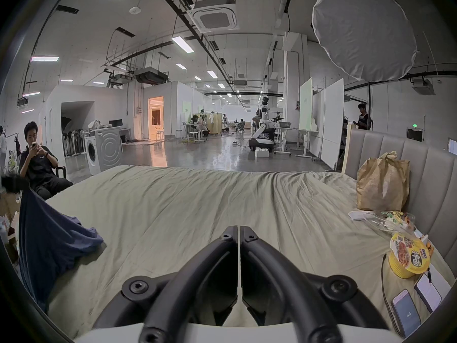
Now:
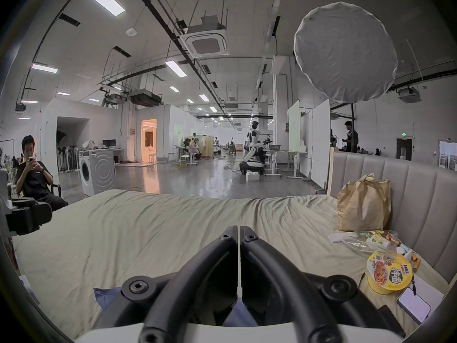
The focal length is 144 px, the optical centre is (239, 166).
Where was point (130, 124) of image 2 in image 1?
[136, 103]
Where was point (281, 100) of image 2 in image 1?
[292, 77]
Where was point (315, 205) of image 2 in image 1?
[331, 182]
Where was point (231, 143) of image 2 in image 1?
[241, 120]
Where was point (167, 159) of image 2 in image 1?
[174, 136]
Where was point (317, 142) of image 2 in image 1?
[328, 121]
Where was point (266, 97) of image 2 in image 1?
[277, 75]
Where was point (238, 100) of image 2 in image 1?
[247, 77]
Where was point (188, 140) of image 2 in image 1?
[195, 117]
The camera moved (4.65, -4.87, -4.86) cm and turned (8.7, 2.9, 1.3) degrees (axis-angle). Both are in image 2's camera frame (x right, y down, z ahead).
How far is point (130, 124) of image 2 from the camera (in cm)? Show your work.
In image 1: (136, 103)
Lens distortion: too large to triangulate
Depth by eye ~ 589.6 cm
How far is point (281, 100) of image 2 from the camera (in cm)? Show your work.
In image 1: (292, 77)
Lens distortion: too large to triangulate
Depth by eye ~ 554.4 cm
